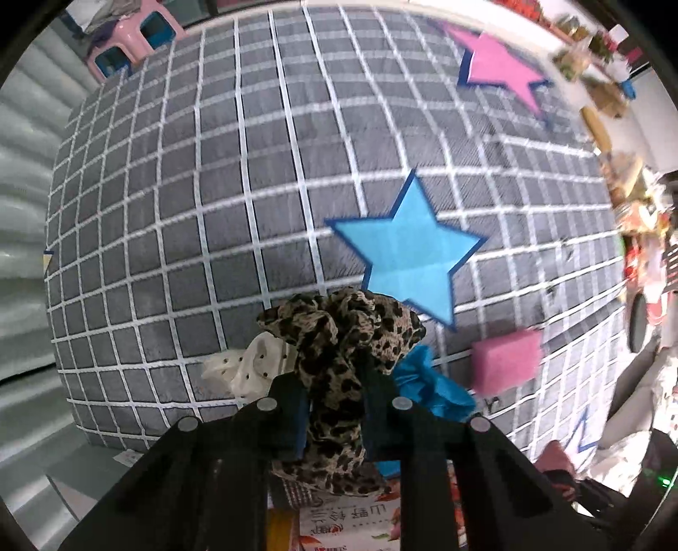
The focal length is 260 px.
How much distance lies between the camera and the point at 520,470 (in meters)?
0.04

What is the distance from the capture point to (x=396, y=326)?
13.1cm

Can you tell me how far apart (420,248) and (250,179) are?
149 millimetres

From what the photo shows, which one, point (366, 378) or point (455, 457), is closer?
point (455, 457)

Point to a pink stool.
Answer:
(131, 37)

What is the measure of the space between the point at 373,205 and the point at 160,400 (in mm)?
257

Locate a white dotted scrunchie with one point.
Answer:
(244,365)

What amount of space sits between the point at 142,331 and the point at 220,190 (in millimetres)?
144

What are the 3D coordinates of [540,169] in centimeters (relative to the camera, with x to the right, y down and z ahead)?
(23.8, -13.7, 20.2)

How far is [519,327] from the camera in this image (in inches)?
7.94

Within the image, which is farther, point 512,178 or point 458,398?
point 512,178

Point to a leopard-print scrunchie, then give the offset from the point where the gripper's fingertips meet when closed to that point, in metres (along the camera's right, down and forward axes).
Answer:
(343, 338), offset (0.005, -0.015, -0.028)

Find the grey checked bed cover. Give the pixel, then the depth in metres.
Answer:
(212,190), 0.189 metres

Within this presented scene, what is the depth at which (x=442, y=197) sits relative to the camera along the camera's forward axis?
0.20 metres

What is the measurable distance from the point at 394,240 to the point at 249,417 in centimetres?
16.6

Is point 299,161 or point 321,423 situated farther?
point 299,161

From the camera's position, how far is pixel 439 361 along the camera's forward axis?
19.9 centimetres

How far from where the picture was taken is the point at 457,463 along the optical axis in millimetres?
61

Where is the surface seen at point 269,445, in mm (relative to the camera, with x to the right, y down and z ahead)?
(-19, 46, 66)

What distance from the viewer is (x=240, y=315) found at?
0.631 ft

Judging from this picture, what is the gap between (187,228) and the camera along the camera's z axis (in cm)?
18.9
